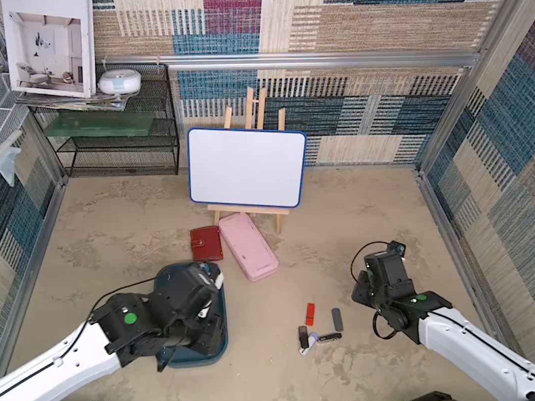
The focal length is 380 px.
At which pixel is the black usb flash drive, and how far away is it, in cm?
(302, 331), 89.5 cm
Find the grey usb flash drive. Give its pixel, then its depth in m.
(336, 312), 0.929 m
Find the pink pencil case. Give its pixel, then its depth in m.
(254, 254), 1.000 m
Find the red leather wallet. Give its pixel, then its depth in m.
(206, 246), 1.032 m
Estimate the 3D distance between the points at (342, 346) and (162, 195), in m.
0.653
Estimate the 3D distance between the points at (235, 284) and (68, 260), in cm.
45.7
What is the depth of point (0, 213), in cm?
95.7
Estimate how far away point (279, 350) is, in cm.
86.4
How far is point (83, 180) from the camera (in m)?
1.217
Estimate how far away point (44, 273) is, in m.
1.005
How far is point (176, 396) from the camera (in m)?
0.814
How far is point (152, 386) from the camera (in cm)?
83.0
